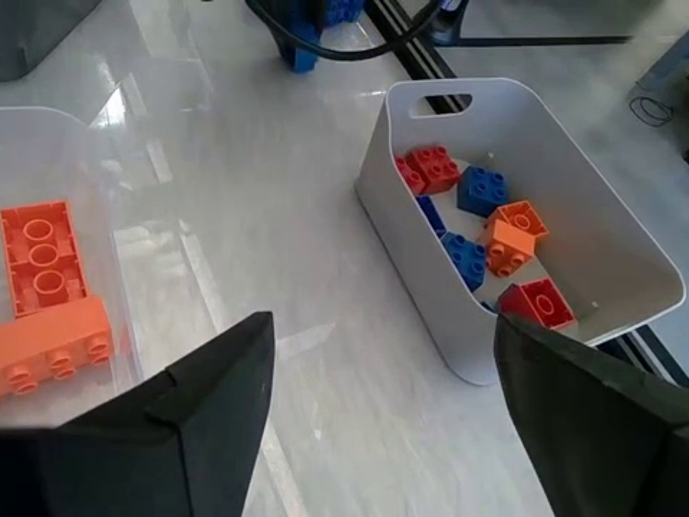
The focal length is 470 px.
Measured from the camera, the spot at pixel (201, 293) is 0.27 meters away.
Of the spot at pixel (336, 128) and the spot at pixel (444, 471), nearest the camera position is the spot at pixel (444, 471).
The camera depth at the spot at pixel (625, 178) is 2.03 meters.
The estimated depth of the spot at pixel (673, 72) from the camera is 2.54 meters.
From where the picture was taken, the spot at pixel (358, 384) is about 0.27 meters away.
The segment joining the spot at pixel (625, 178) and the spot at pixel (444, 471) has a length of 2.17 meters.
The distance between the lens and the spot at pixel (325, 76) is 0.42 meters.
